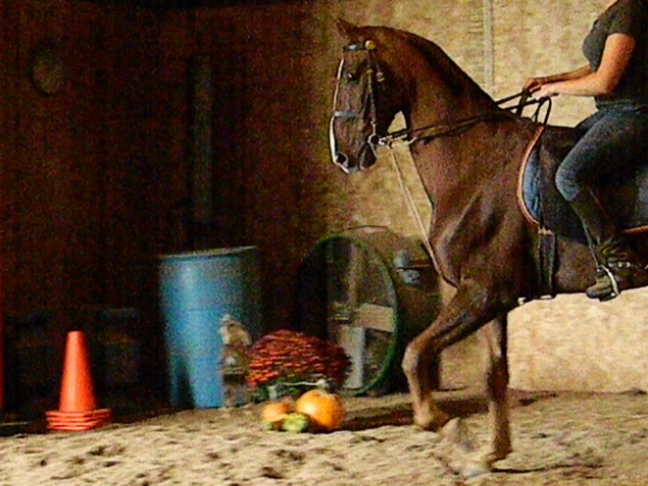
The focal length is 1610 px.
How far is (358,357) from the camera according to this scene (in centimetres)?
1003

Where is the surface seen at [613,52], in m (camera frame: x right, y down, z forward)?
(1.21, -0.79, 6.73)

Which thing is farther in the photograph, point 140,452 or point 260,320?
point 260,320

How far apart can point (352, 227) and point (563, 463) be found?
3.58m

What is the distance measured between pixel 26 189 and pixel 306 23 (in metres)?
2.19

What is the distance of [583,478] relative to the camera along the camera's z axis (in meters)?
6.99

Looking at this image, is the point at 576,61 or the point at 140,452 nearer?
the point at 140,452

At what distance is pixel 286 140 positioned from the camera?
1096cm

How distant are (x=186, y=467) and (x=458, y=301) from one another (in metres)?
1.55

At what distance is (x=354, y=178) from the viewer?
1067 centimetres

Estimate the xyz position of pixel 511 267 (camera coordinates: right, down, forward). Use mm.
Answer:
(830, 109, 7136)

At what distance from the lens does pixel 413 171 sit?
1041cm

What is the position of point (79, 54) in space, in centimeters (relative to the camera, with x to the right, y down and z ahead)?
(-161, -124, 1068)

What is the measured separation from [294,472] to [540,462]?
3.73 ft

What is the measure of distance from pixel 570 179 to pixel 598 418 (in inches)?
88.9

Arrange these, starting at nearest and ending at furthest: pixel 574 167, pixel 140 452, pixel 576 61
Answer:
1. pixel 574 167
2. pixel 140 452
3. pixel 576 61

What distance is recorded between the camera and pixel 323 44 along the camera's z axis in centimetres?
1079

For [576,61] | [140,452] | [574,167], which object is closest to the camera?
[574,167]

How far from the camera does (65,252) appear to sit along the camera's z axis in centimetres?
1053

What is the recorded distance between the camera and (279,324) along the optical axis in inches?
432

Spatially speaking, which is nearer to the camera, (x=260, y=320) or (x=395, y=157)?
(x=395, y=157)

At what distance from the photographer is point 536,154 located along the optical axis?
7.09m

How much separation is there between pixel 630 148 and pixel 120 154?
500 cm
